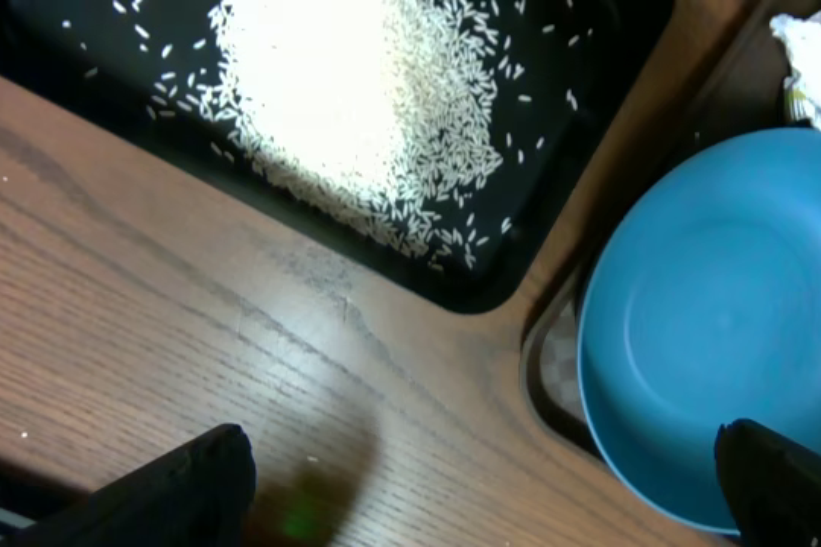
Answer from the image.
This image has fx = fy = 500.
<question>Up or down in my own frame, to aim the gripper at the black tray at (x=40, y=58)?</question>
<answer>up</answer>
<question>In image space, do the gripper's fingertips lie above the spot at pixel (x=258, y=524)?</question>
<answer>yes</answer>
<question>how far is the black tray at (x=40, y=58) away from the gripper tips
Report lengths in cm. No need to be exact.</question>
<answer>27 centimeters</answer>
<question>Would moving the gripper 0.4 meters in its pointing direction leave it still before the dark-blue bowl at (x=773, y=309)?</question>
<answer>no</answer>
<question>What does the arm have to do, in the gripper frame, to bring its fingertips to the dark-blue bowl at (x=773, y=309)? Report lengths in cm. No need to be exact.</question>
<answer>right: 17 centimeters, then down: 7 centimeters, then forward: 18 centimeters</answer>
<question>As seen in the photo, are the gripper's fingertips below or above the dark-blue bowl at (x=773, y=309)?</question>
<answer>below</answer>
